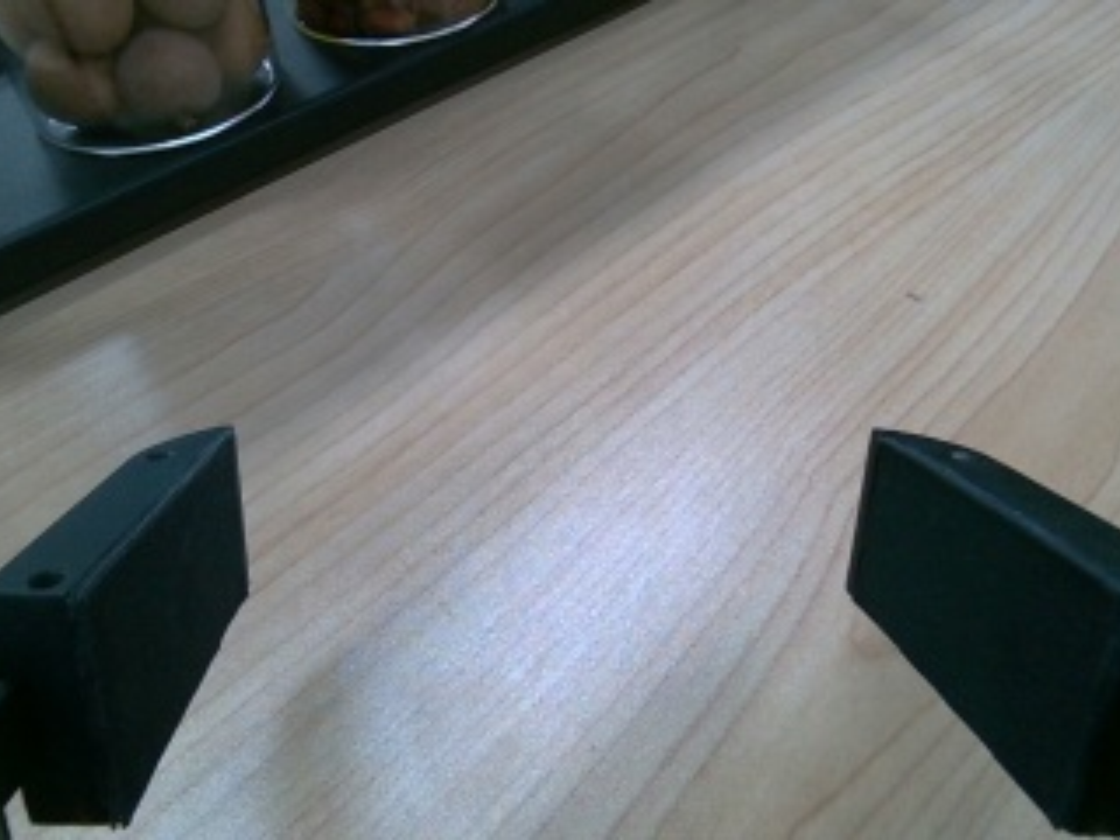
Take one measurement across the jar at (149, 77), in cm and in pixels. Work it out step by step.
Real size: about 7.5 cm
Opposite edges: (15, 77), (274, 77)
Size in pixels = 274 - 15 = 259 px
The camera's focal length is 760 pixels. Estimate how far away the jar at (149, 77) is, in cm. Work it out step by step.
Depth = focal length * real size / size in pixels = 760 * 7.5 / 259 = 22.0 cm
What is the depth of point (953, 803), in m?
0.120
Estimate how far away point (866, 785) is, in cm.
12.2
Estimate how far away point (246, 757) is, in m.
0.129
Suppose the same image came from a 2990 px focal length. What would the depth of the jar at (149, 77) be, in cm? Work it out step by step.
Depth = focal length * real size / size in pixels = 2990 * 7.5 / 259 = 86.6 cm
